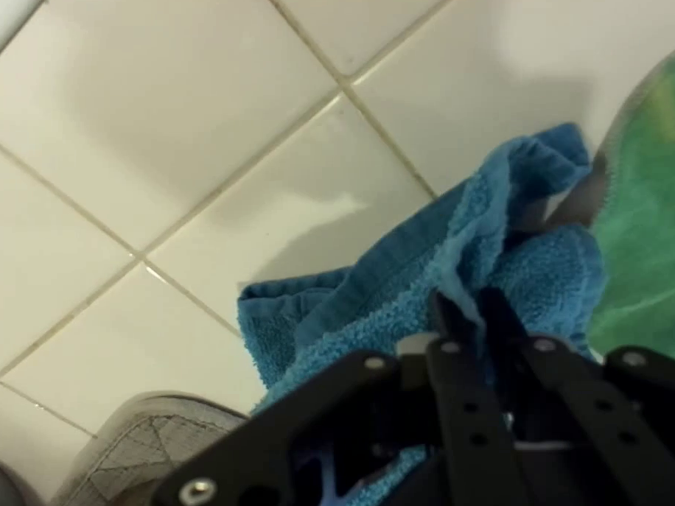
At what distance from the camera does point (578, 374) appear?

0.109 m.

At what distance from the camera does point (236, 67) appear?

0.189 m.

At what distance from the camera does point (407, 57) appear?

0.184 m.

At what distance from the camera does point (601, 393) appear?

0.098 m.

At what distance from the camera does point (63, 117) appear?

0.202 m.

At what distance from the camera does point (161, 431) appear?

0.276 m.

